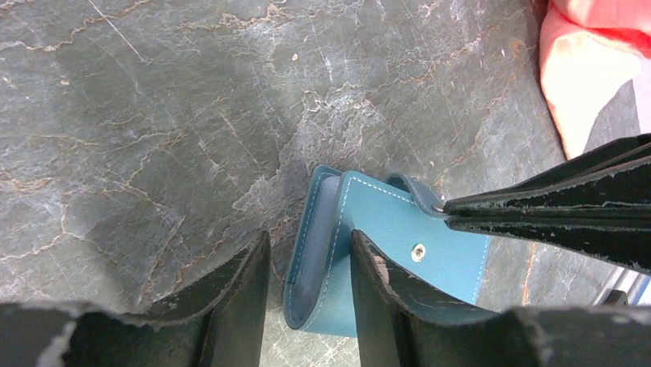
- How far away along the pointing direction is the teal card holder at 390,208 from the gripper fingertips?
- 0.016 m.
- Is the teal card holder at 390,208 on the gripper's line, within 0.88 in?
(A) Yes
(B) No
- (B)
